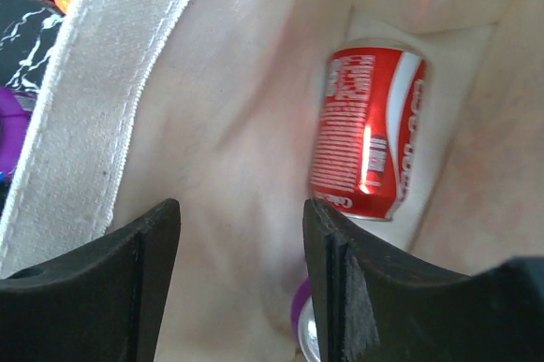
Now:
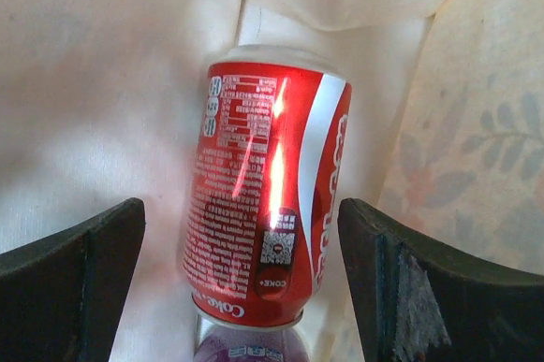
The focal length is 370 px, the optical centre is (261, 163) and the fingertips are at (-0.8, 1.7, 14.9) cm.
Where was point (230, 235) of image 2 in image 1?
[343, 152]
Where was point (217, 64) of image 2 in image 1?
[337, 51]
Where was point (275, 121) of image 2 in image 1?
[372, 80]
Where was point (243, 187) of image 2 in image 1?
[351, 122]
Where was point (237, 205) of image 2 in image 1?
[347, 133]
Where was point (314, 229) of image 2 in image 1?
[398, 152]
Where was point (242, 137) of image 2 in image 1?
[352, 91]
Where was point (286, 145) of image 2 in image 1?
[378, 95]
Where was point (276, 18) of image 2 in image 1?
[378, 23]
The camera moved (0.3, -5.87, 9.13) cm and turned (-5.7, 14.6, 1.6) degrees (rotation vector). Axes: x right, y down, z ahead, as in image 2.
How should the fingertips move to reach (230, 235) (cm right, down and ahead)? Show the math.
In image 1: (343, 152)
Lens distortion: small
With the camera's turn undone = (343, 152) rotated by (5.7, -14.6, -1.6) degrees = (247, 114)
Shift in y = 114 - 235 = -121 px
Pixels from centre = 114 - 163 = -49 px
Depth = (focal length × move down - pixels from centre × move ahead) / shift = (370 × (-5.87) - (-49) × 9.13) / (-121) = (-2171.9 - (-447.37)) / (-121) = -1724.53 / (-121) = 14.3 cm
Right of the camera = (x - centre x) × depth / focal length = (230 - 261) × 14.3 / 370 = -1.2 cm
Down from the camera = (y - centre y) × depth / focal length = (235 - 163) × 14.3 / 370 = 2.8 cm
Offset = (right, down, depth) - fingertips = (-1.2, 2.8, 14.3) - (-0.8, 1.7, 14.9) = (-0.4, 1.1, -0.6) cm
Is that point where the fingertips would close? yes
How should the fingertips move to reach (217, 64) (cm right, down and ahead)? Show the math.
In image 1: (337, 51)
Lens distortion: small
With the camera's turn undone = (337, 51) rotated by (5.7, -14.6, -1.6) degrees = (239, 11)
Shift in y = 11 - 64 = -53 px
Pixels from centre = 11 - 163 = -152 px
Depth = (focal length × move down - pixels from centre × move ahead) / shift = (370 × (-5.87) - (-152) × 9.13) / (-53) = (-2171.9 - (-1387.76)) / (-53) = -784.14 / (-53) = 14.8 cm
Right of the camera = (x - centre x) × depth / focal length = (217 - 261) × 14.8 / 370 = -1.8 cm
Down from the camera = (y - centre y) × depth / focal length = (64 - 163) × 14.8 / 370 = -4.0 cm
Offset = (right, down, depth) - fingertips = (-1.8, -4.0, 14.8) - (-0.8, 1.7, 14.9) = (-1.0, -5.7, -0.1) cm
Is that point where the fingertips would close? no
